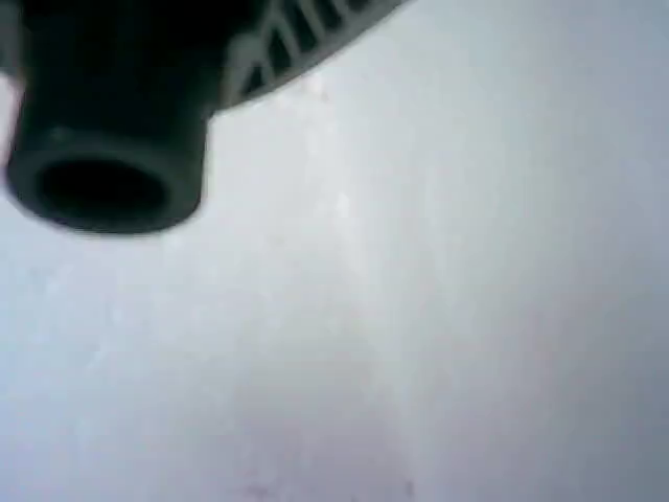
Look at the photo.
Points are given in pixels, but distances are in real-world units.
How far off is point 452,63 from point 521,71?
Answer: 28 mm
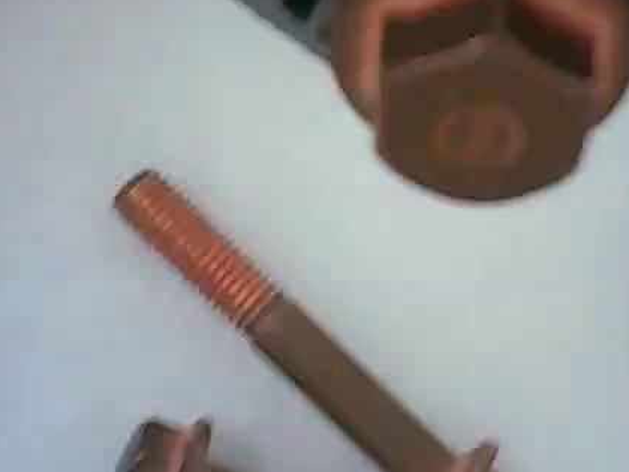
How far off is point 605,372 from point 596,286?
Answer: 28 mm
